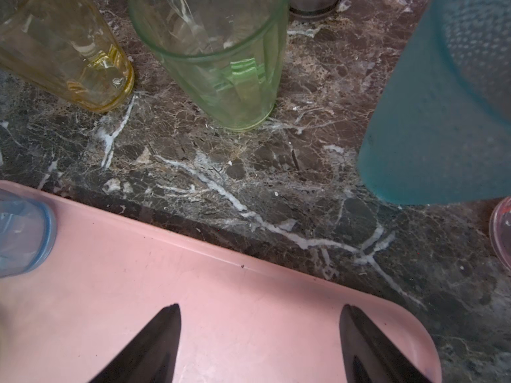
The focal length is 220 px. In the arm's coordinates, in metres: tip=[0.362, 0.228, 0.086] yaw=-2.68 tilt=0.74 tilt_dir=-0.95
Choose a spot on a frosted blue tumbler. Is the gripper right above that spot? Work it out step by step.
Frosted blue tumbler: pixel (458, 124)
Spot straight below the gripper: (270, 293)
Offset right in the picture ≈ 0.067 m
Offset up in the picture ≈ 0.059 m
Picture right, in the arm's axes = (cos(yaw), sin(yaw)) = (cos(-2.68), sin(-2.68)) = (-0.895, -0.445)
Picture up, in the arm's axes = (-sin(yaw), cos(yaw)) = (0.445, -0.895)
Move = offset right × picture right + offset up × picture up = 0.067 × (-0.895, -0.445) + 0.059 × (0.445, -0.895) = (-0.034, -0.083) m
New position = tip + move = (0.362, 0.228) + (-0.034, -0.083) = (0.328, 0.145) m
Distance to move = √((-0.034)² + (-0.083)²) = 0.090 m
Lined up (within 0.02 m)? 0.090 ≥ 0.02, so no
